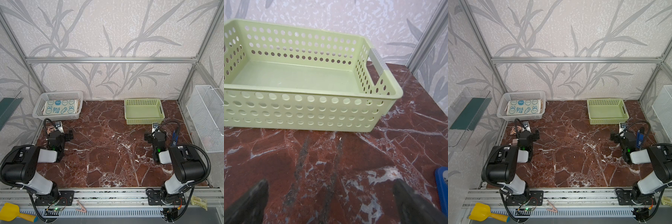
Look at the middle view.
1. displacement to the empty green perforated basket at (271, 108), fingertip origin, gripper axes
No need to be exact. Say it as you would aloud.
left by three inches, up by one inch, forward by three inches
